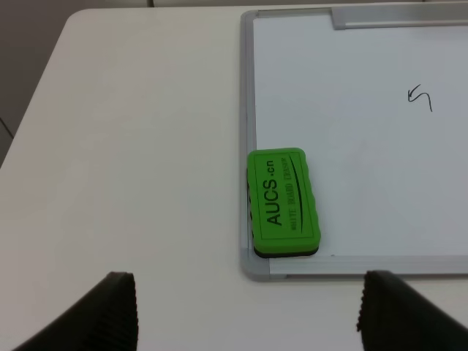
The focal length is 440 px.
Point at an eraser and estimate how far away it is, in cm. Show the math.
Location: (283, 213)
Edges: (250, 205), (314, 199)
Size in pixels = √((314 - 250)² + (205 - 199)²) = 64 px
Physical size ≈ 5.8 cm
Distance = focal length · physical size / size in pixels = 440 · 5.8 / 64 = 39.9 cm
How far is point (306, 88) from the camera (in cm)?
51.0
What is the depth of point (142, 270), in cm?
39.0
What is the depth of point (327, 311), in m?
0.361
